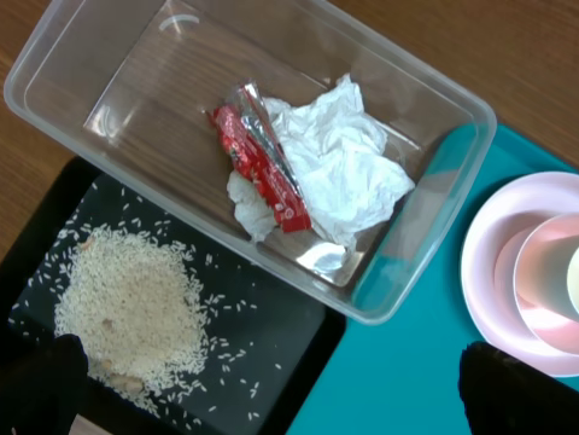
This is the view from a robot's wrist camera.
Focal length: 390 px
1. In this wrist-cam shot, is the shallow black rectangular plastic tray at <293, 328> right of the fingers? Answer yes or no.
Yes.
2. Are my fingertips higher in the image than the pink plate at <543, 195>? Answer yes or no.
No.
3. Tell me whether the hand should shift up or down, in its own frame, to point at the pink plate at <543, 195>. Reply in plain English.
Shift down.
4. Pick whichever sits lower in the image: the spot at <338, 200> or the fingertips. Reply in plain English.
The fingertips are lower in the image.
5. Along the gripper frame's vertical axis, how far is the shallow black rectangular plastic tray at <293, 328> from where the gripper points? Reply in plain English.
Shift 178 mm down.
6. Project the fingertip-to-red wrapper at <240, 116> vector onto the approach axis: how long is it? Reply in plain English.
Estimated 256 mm.
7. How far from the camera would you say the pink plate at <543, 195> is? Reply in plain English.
Around 372 mm.
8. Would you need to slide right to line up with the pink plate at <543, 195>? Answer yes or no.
Yes.
